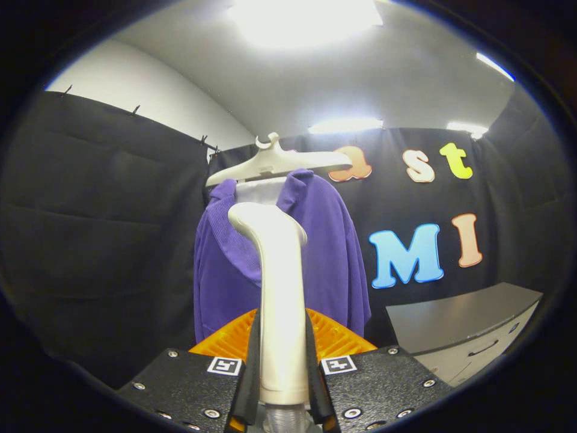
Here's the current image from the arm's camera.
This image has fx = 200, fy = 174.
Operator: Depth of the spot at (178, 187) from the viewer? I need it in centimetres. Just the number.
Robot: 99.8
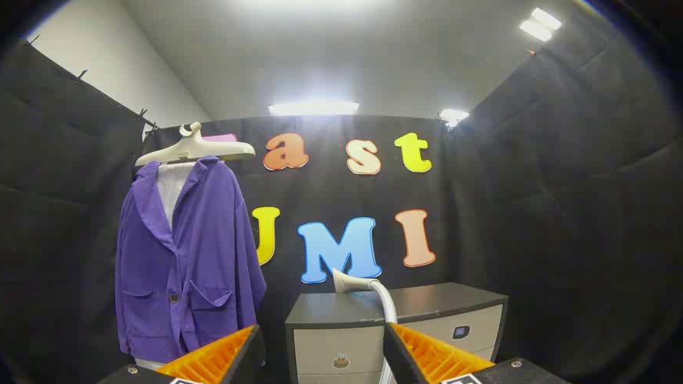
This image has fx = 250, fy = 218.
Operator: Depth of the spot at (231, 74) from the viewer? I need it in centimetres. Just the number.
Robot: 237.3
